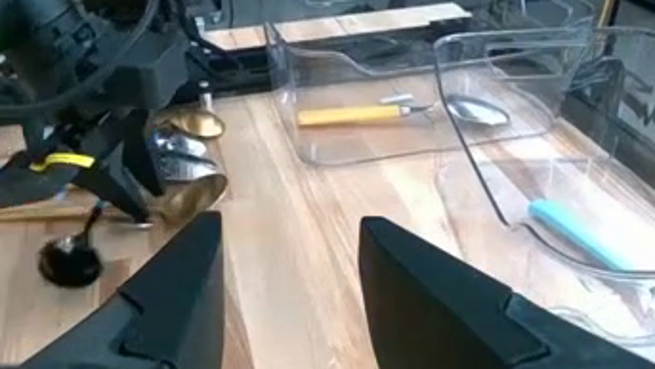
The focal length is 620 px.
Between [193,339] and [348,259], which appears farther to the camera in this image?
[348,259]

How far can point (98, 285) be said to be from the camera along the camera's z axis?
0.393 m

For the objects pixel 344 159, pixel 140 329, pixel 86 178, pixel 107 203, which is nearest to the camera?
pixel 140 329

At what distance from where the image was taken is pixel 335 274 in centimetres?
40.8

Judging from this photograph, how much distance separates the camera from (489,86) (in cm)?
51.8

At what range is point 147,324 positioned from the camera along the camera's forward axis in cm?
6.6

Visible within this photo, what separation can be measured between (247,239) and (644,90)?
33.3 centimetres

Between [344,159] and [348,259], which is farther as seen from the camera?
[344,159]

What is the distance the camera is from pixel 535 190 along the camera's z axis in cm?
48.2

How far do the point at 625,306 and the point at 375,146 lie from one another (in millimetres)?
216

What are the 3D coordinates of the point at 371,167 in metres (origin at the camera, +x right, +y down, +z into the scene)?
(0.034, -0.015, 0.508)

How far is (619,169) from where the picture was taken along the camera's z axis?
1.658 feet

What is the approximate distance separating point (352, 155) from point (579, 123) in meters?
0.196

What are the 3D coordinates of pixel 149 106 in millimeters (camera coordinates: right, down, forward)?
(-113, -49, 379)

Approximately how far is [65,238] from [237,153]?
0.527 ft

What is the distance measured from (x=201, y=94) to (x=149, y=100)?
216mm

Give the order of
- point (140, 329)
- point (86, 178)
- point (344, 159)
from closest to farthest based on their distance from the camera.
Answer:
point (140, 329)
point (86, 178)
point (344, 159)

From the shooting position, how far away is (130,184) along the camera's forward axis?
42.6 cm

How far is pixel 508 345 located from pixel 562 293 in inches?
13.95

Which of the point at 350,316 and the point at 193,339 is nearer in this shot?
the point at 193,339

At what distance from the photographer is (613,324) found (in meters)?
0.379

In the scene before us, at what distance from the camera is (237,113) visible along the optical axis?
1.903 ft

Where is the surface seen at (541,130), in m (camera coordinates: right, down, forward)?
(0.179, -0.047, 0.551)
